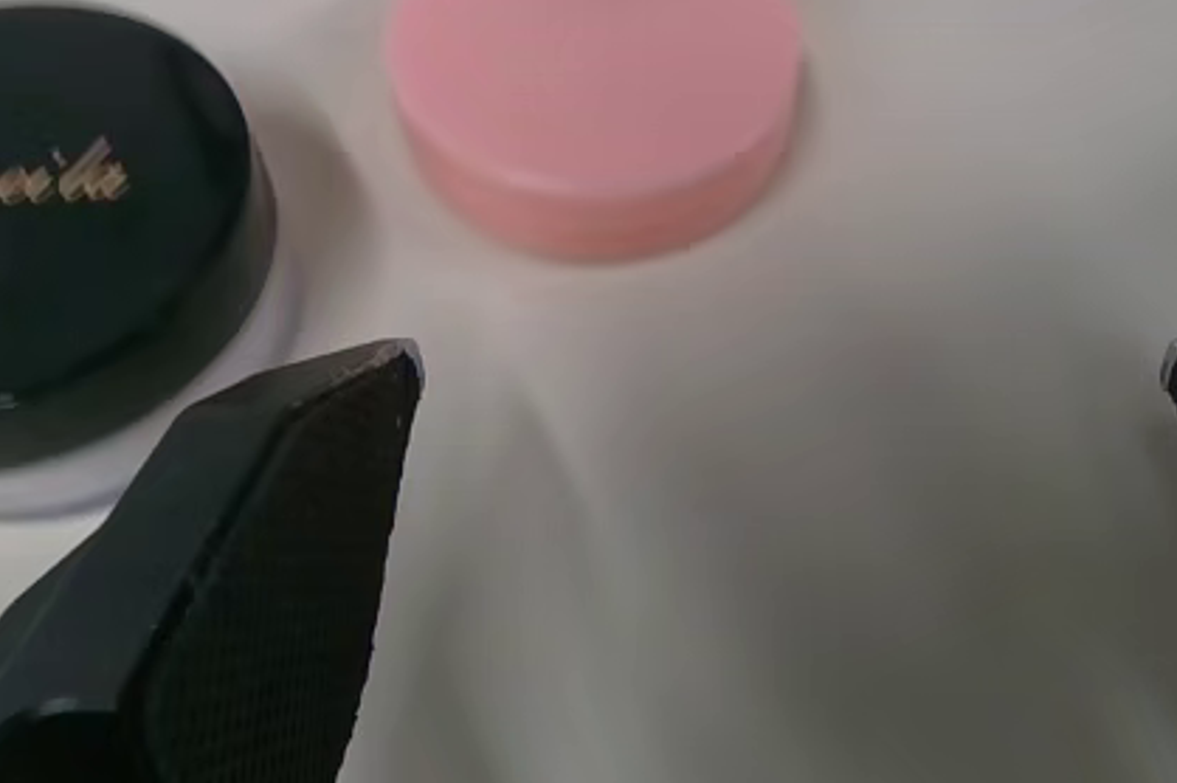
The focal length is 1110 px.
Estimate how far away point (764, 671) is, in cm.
12.3
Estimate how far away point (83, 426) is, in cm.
11.2
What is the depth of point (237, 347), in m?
0.128
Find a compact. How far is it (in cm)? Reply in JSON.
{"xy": [35, 260], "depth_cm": 11.3}
